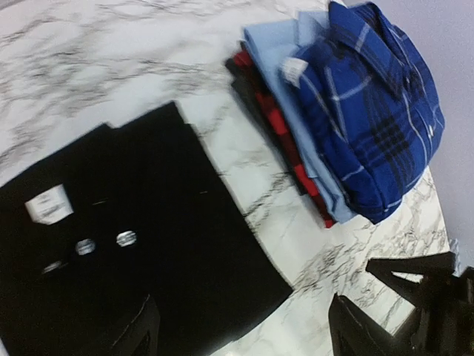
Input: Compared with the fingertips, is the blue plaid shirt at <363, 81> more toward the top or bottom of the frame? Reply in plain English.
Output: The blue plaid shirt at <363, 81> is nearer the top of the frame than the fingertips.
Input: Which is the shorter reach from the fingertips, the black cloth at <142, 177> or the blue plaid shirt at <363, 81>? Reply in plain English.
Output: Pretty sure it's the black cloth.
